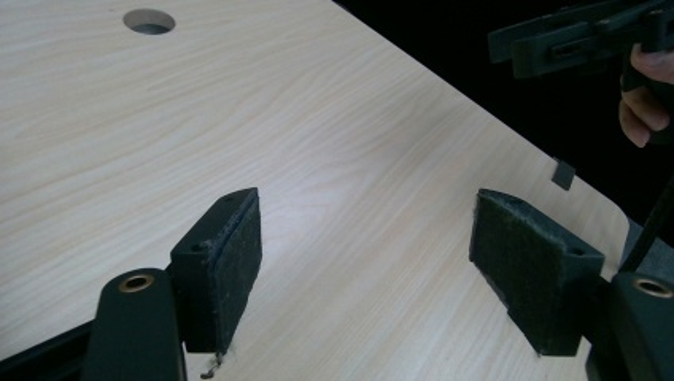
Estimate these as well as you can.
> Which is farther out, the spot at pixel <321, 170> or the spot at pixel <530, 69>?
The spot at pixel <321, 170>
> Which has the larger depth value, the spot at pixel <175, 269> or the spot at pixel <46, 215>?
The spot at pixel <46, 215>
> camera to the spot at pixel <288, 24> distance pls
0.431m
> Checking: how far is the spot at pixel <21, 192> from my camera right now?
0.226m
